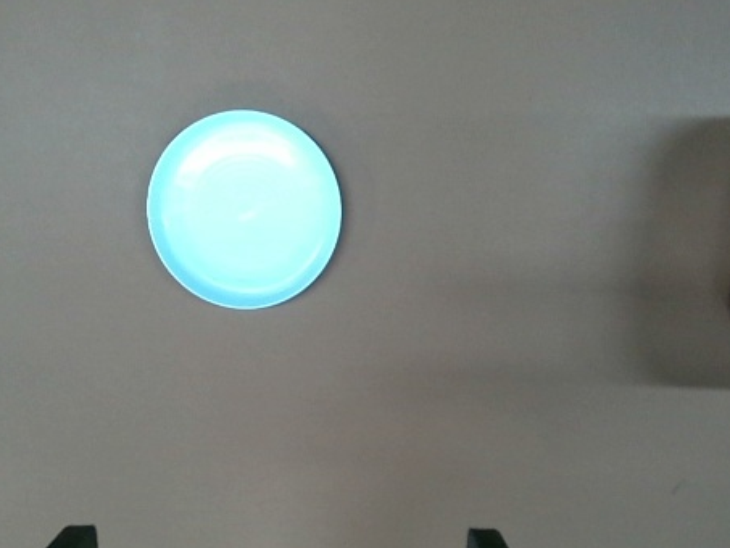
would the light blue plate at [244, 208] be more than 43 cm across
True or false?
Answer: False
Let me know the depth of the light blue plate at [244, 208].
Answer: 59.9 cm
